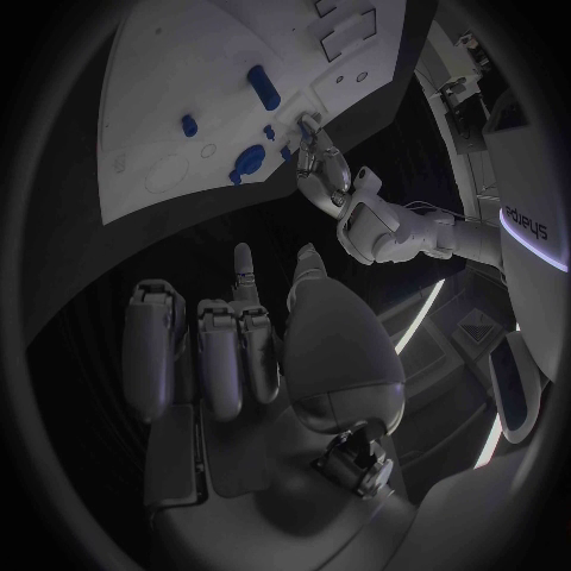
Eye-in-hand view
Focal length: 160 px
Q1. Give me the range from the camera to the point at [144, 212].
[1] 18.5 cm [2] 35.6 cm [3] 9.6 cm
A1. 1

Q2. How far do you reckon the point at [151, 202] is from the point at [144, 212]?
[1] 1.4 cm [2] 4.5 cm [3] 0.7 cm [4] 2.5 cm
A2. 4

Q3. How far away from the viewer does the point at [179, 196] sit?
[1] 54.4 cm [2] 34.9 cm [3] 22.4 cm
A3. 3

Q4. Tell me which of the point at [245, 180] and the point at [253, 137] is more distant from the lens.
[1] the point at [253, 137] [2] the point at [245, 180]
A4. 2

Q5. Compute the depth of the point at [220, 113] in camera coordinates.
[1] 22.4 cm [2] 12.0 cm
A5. 2

